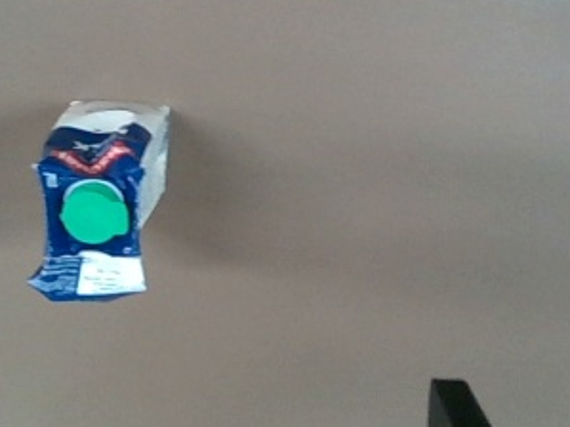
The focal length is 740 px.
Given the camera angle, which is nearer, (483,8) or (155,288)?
(483,8)

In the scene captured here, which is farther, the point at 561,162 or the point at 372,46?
the point at 561,162

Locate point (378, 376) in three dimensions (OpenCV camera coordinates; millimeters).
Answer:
(81, 140, 664)

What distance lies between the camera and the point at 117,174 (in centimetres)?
39.4

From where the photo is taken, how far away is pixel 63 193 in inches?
15.37

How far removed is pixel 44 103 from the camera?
0.555 metres

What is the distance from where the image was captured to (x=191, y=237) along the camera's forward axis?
603mm

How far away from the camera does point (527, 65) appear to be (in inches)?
23.22

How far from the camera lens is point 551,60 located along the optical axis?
59.0 cm

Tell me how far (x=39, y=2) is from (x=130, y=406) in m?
0.344

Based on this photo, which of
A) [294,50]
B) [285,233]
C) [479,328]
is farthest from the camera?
[479,328]

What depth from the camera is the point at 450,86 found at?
58.8cm

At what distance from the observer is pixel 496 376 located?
2.224 feet

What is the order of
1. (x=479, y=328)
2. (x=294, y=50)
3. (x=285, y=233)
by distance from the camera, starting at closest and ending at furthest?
(x=294, y=50) < (x=285, y=233) < (x=479, y=328)

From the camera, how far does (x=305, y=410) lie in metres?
0.667

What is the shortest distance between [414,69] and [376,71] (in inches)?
1.22

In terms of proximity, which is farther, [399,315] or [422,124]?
[399,315]

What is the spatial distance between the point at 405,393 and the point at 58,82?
0.397 meters

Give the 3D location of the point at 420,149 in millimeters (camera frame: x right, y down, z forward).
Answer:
(110, -53, 602)

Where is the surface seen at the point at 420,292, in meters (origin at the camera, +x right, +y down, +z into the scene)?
(0.115, 0.066, 0.643)

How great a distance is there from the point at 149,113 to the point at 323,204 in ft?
0.551

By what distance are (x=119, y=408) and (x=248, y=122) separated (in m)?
0.270

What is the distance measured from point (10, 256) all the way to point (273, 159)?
0.224 metres
